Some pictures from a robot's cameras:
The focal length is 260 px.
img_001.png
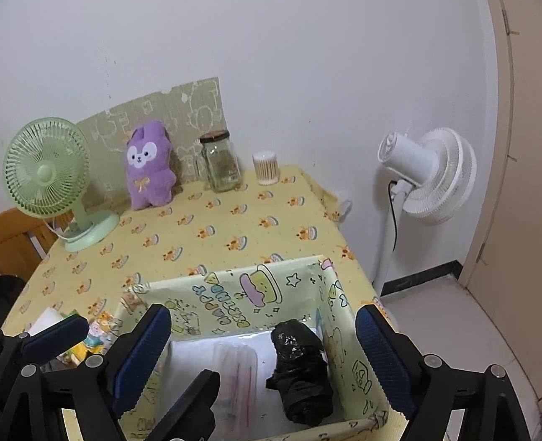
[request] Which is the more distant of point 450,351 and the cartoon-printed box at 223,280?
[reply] point 450,351
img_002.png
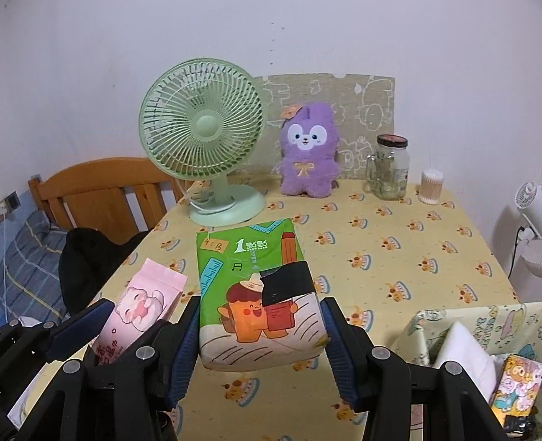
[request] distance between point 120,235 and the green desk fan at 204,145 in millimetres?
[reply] 722 mm
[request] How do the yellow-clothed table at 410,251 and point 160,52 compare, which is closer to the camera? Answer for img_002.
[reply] the yellow-clothed table at 410,251
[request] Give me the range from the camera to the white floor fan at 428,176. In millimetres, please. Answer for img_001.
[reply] 584 mm
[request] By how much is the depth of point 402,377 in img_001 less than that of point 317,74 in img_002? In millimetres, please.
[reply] 482 mm
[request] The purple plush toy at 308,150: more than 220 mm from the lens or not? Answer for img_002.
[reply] yes
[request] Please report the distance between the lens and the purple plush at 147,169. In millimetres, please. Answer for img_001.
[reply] 571 mm
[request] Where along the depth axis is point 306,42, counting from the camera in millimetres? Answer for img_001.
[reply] 563 mm
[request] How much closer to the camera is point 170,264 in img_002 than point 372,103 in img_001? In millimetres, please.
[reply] 249 mm
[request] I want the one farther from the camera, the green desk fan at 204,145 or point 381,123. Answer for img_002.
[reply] point 381,123
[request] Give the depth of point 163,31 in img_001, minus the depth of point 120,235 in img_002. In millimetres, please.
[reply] -407 mm
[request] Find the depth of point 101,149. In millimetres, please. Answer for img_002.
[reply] 730 mm
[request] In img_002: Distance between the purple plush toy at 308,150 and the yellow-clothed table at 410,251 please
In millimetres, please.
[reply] 301 mm
